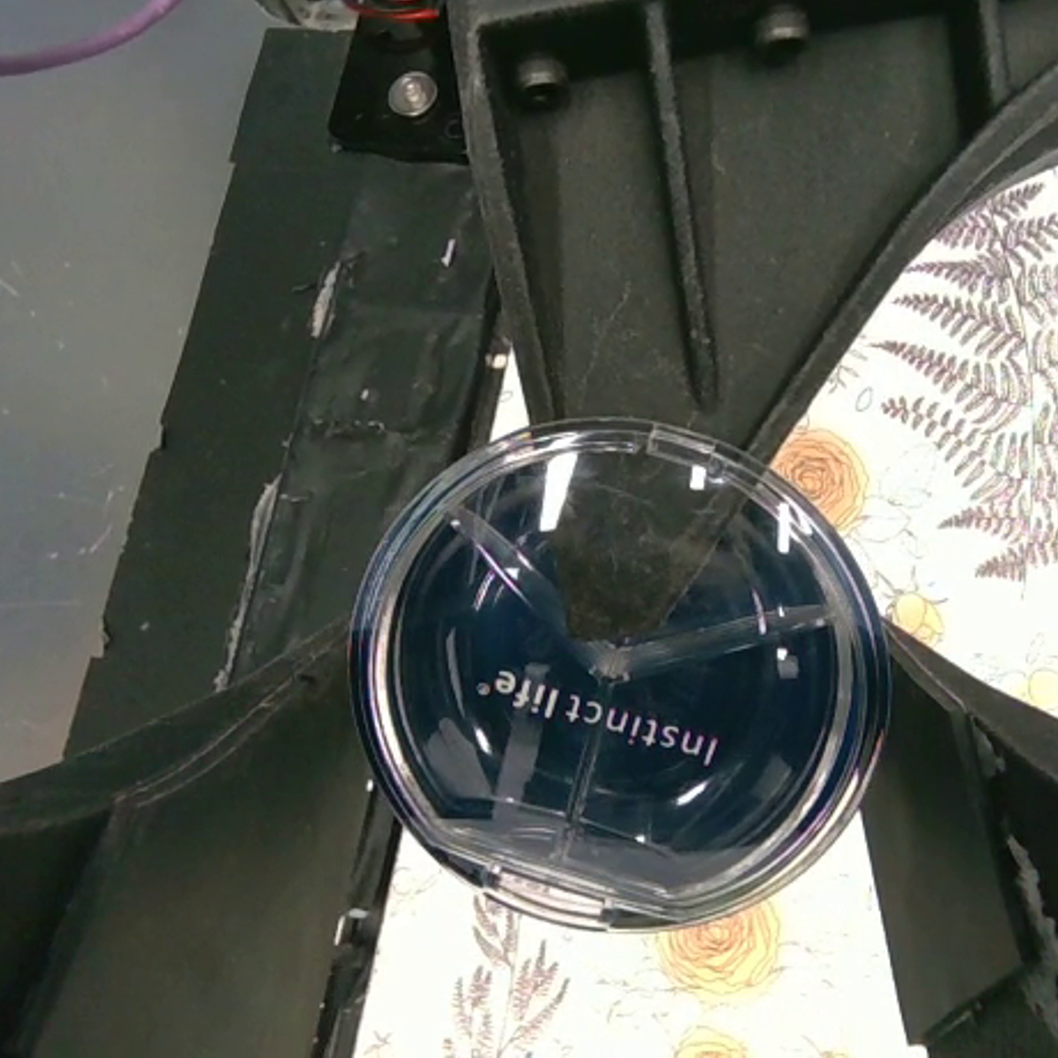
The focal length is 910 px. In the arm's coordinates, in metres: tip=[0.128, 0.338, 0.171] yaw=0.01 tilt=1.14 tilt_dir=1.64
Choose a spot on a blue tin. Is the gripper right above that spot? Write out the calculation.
Blue tin: pixel (647, 760)
Spot straight below the gripper: (615, 632)
Error right in the picture ≈ 0.007 m
Error up in the picture ≈ -0.020 m
Picture right, in the arm's axes = (cos(yaw), sin(yaw)) = (cos(0.01), sin(0.01)) = (1.000, 0.010)
Picture up, in the arm's axes = (-sin(yaw), cos(yaw)) = (-0.010, 1.000)
Move = error right * picture right + error up * picture up = 0.007 * (1.000, 0.010) + (-0.020) * (-0.010, 1.000) = (0.007, -0.020) m
New position = tip + move = (0.128, 0.338) + (0.007, -0.020) = (0.135, 0.318) m
Length of the move = sqrt(0.007^2 + (-0.020)^2) = 0.021 m
Lined up (within 0.02 m)? 0.021 >= 0.02, so no
